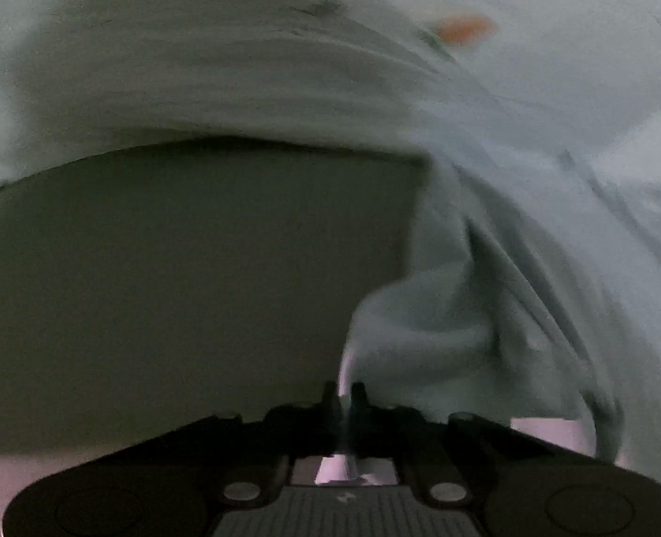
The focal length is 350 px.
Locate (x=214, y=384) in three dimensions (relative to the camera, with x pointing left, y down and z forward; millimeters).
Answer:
(62, 60, 172)

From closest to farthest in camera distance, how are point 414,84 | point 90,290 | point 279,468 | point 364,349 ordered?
point 279,468 < point 364,349 < point 90,290 < point 414,84

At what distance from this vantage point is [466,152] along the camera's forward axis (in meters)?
0.318

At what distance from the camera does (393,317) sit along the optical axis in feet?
0.587

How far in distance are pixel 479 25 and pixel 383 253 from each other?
0.761 ft

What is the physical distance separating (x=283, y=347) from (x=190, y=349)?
5.4cm

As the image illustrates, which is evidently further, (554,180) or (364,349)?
(554,180)

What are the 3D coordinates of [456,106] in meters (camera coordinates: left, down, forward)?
(-0.119, -0.159, 0.297)

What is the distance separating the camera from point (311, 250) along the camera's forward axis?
25.0cm

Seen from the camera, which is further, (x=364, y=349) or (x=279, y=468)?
(x=364, y=349)

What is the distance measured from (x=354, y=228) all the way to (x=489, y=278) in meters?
0.108

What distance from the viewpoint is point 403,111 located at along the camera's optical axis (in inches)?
11.96

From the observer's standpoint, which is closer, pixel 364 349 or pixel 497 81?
pixel 364 349

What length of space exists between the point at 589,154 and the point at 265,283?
39.3cm

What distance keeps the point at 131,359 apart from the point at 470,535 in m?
0.197

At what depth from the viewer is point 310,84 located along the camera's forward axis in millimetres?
293

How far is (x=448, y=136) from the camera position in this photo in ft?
1.038

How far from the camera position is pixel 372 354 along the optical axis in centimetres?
16.2

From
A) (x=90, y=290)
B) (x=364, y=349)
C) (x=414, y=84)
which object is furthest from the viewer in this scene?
(x=414, y=84)

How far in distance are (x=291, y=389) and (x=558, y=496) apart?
0.143 m

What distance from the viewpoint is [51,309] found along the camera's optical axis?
20.0cm

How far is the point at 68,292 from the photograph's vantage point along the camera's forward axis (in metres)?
0.212

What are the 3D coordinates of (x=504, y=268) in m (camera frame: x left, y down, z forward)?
(-0.117, -0.002, 0.217)
